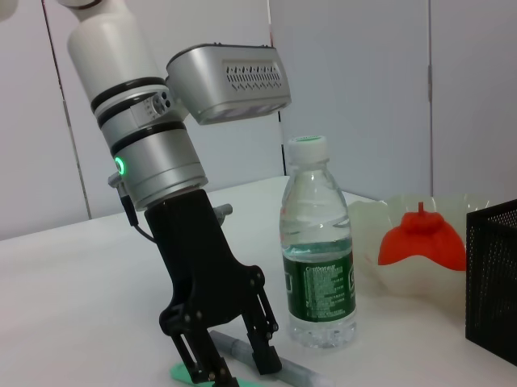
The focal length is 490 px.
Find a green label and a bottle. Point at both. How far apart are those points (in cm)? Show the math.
Green label: at (320, 288), depth ≈ 40.6 cm
Bottle: at (315, 222), depth ≈ 39.5 cm
Offset across the image ≈ 5.6 cm
Depth offset = 40.6 − 39.5 = 1.1 cm
Distance = √(offset across the image² + depth offset²) = √(5.6² + 1.1²) = 5.7 cm
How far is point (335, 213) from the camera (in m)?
0.397
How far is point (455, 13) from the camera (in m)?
0.604
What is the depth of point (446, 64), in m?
0.635
